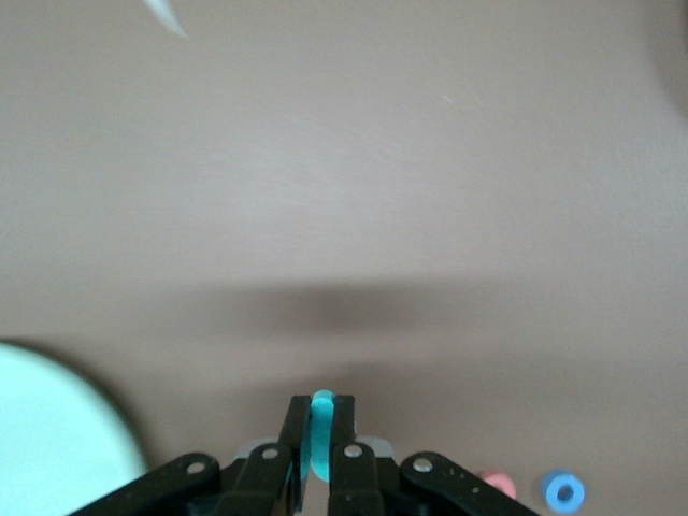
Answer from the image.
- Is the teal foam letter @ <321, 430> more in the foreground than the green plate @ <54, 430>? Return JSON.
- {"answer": true}
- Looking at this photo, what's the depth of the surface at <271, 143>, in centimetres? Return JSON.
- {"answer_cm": 24.4}
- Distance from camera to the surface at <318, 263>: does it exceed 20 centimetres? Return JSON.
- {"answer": true}
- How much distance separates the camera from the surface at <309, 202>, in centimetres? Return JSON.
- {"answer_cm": 24.7}
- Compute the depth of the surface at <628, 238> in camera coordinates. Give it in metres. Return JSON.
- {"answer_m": 0.258}
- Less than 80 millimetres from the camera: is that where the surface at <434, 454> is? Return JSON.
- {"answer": false}
